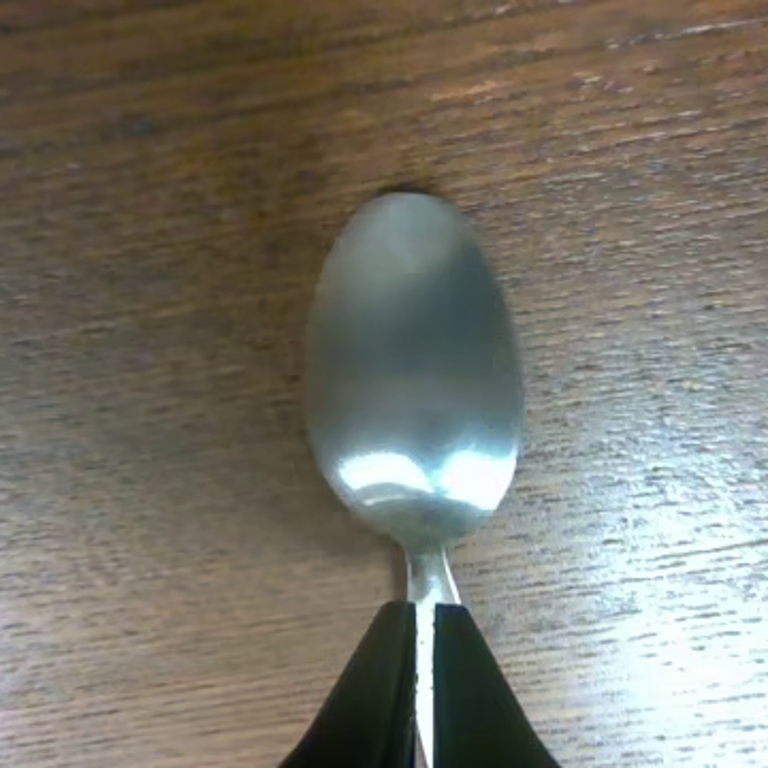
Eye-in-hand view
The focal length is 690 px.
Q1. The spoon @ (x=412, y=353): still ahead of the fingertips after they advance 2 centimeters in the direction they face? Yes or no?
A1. no

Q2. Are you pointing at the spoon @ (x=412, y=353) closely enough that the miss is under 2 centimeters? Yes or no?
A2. no

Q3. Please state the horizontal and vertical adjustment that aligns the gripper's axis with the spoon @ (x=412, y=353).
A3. 0.1 centimeters to the left / 3.8 centimeters up

